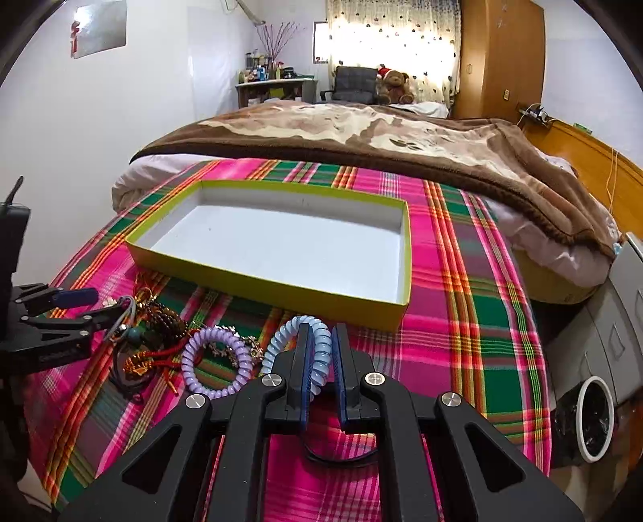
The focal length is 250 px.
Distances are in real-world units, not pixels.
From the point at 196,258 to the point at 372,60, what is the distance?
2.703 m

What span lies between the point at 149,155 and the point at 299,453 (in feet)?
2.859

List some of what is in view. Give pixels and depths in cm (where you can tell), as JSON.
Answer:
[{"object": "pale blue coil band", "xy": [318, 349]}, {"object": "yellow-green box", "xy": [257, 280], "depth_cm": 16.9}, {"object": "lilac coil band", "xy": [215, 359]}, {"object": "plaid cloth", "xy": [462, 321], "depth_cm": 17.8}, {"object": "brown blanket", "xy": [362, 136]}]

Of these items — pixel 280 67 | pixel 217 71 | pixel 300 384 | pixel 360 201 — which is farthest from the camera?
pixel 280 67

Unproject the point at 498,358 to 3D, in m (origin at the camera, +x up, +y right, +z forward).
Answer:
(-0.071, 0.143, 0.151)

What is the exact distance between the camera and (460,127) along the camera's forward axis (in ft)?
4.167

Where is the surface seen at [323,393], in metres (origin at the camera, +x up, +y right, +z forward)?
(-0.078, 0.002, 0.142)

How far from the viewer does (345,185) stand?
0.351m

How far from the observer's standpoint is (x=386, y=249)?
24.3 cm

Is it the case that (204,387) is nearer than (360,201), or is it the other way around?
(204,387)

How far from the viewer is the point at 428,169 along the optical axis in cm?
47.1

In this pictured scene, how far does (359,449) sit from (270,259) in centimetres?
17.6

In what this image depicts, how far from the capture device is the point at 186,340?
16.0 centimetres

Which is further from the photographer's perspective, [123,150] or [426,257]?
[123,150]

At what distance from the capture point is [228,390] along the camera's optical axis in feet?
0.408

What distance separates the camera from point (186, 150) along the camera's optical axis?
597mm

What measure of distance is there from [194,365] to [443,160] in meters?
0.764

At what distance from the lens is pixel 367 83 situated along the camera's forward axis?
6.073 feet
